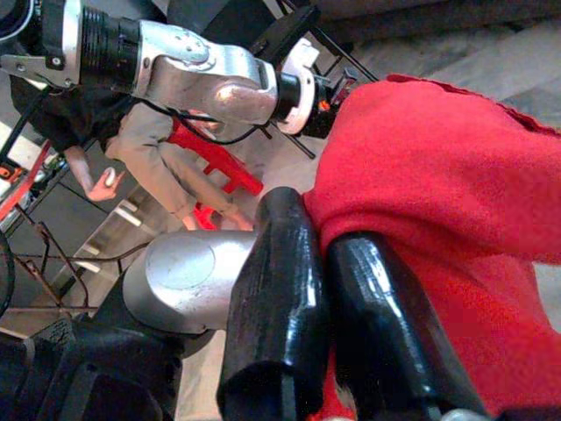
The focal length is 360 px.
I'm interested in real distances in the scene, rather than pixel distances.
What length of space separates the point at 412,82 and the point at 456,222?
2.61 inches

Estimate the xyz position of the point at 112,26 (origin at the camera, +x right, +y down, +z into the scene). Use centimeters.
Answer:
(-12.5, -13.6, 26.6)

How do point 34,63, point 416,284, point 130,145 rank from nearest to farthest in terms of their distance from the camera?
point 416,284, point 34,63, point 130,145

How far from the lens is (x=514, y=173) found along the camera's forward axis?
0.224ft

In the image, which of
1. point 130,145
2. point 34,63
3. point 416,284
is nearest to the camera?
point 416,284

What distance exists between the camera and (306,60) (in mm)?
365

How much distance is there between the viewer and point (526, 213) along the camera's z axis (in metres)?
0.069

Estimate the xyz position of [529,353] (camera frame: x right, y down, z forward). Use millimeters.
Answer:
(56, 32, 79)

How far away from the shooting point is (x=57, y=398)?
0.641ft

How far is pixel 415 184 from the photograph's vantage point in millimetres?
71

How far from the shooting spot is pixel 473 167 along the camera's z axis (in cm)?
7.1

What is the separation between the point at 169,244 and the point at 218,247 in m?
0.039

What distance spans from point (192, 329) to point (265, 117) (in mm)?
203

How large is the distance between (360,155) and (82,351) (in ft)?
0.706

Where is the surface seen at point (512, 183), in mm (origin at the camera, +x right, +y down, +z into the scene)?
(45, -5, 69)

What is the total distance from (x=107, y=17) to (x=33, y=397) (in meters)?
0.257

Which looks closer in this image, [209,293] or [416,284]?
[416,284]

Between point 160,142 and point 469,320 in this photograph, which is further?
point 160,142

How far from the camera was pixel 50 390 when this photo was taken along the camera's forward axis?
196mm

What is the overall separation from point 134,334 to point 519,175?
0.815 feet

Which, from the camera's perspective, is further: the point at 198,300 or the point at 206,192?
the point at 206,192

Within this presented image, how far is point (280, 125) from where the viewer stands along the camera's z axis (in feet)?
1.208

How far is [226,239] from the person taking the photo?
292mm
